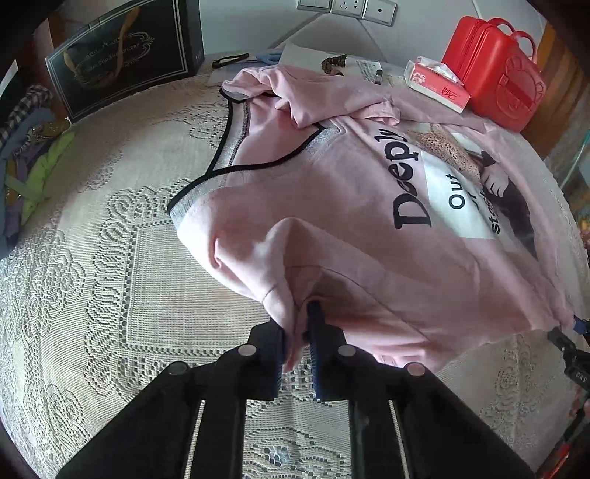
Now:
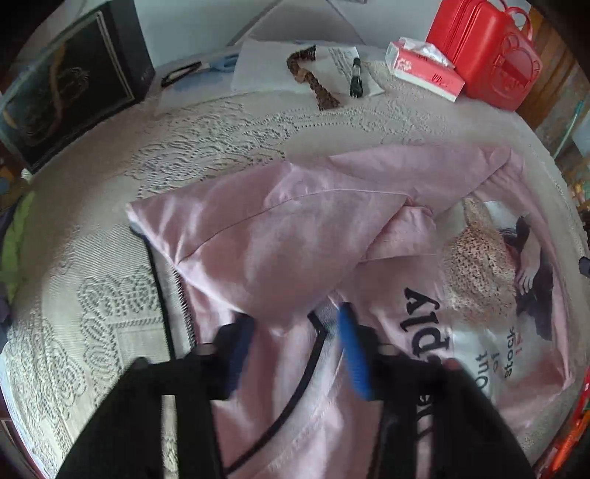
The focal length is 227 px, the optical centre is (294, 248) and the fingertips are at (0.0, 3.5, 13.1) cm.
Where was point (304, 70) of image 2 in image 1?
[335, 70]
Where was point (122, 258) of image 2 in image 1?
[165, 174]
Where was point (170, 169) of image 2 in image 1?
[220, 119]
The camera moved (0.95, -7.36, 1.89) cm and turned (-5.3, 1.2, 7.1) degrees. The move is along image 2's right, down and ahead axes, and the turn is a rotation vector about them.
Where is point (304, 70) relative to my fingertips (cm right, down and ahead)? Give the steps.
In image 1: (335, 70)
Lens distortion: too large to triangulate
Depth by eye ≈ 20.4 cm
Right of the camera ≈ 1.1 cm
Down from the camera ≈ -20.7 cm
Offset = (right, down, depth) - fingertips = (1.1, -20.7, 20.4) - (0.0, 3.5, 13.1) = (1.1, -24.2, 7.3) cm
Between the fingers? no
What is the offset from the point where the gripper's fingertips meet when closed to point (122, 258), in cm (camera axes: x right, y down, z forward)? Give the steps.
In image 1: (165, 174)
Lens distortion: too large to triangulate
Depth by eye ≈ 14.1 cm
Right of the camera ≈ -13.6 cm
Down from the camera ≈ 0.8 cm
Offset = (right, down, depth) - fingertips = (-13.6, 0.8, 14.1) - (0.0, 3.5, 13.1) = (-13.6, -2.7, 1.0) cm
Between the fingers? no
